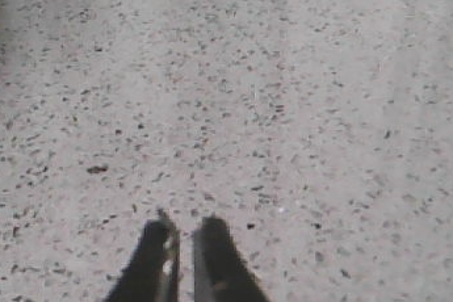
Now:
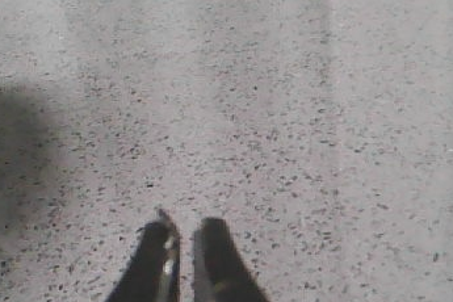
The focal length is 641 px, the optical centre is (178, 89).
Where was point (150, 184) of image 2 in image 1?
[99, 49]
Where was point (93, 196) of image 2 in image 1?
[37, 56]
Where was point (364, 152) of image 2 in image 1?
[324, 32]
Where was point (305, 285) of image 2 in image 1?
[253, 154]
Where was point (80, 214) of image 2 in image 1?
[21, 73]
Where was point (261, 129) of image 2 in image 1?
[221, 3]
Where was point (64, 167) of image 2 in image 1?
[7, 25]
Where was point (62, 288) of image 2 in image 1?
out of view
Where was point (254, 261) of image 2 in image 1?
[202, 129]
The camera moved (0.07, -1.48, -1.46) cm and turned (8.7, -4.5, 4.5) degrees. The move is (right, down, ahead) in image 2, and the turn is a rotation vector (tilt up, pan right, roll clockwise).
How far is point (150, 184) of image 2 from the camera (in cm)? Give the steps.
Match in image 1: (99, 49)
Lens distortion: small
Without the rotation = (99, 49) rotated by (-8.7, 4.5, -4.5) degrees = (151, 151)
Disparity in y = 151 − 184 = -33 px
Pixels from centre = 151 − 89 = 62 px
Depth = (focal length × move down − pixels from centre × move ahead) ÷ disparity = (641 × (-1.48) − 62 × (-1.46)) ÷ (-33) = (-948.68 − (-90.52)) ÷ (-33) = -858.16 ÷ (-33) = 26.0 cm
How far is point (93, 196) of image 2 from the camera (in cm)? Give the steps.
Match in image 1: (37, 56)
Lens distortion: small
Without the rotation = (37, 56) rotated by (-8.7, 4.5, -4.5) degrees = (90, 162)
Disparity in y = 162 − 196 = -34 px
Pixels from centre = 162 − 89 = 73 px
Depth = (focal length × move down − pixels from centre × move ahead) ÷ disparity = (641 × (-1.48) − 73 × (-1.46)) ÷ (-34) = (-948.68 − (-106.58)) ÷ (-34) = -842.1 ÷ (-34) = 24.8 cm
